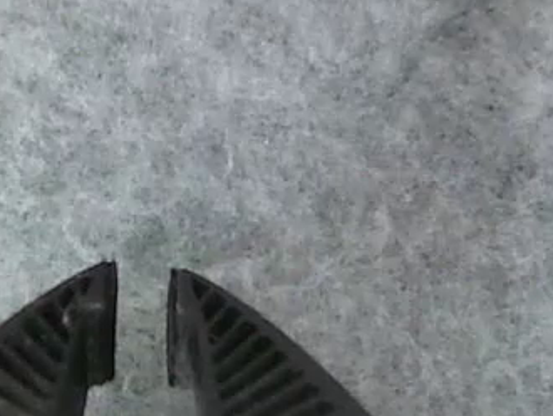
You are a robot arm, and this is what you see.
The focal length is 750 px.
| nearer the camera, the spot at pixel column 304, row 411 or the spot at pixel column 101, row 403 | The spot at pixel column 304, row 411. |
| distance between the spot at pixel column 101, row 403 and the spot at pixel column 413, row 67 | 3.7 inches. |
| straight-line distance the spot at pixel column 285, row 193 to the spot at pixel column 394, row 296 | 1.2 inches. |
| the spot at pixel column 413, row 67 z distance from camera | 6.5 inches. |
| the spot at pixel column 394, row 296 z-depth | 6.3 inches. |
